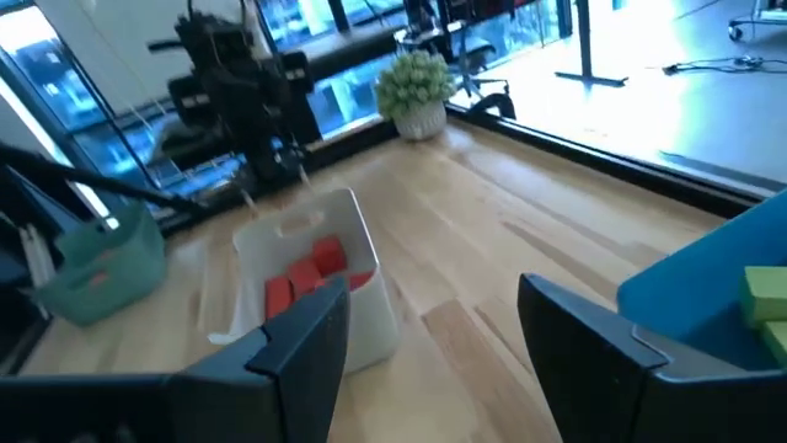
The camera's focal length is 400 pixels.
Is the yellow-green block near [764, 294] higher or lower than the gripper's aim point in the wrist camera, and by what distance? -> Down 7.0 centimeters
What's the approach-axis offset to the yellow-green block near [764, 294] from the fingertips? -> 11.4 centimeters
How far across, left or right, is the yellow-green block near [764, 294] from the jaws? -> Right 21.1 centimeters
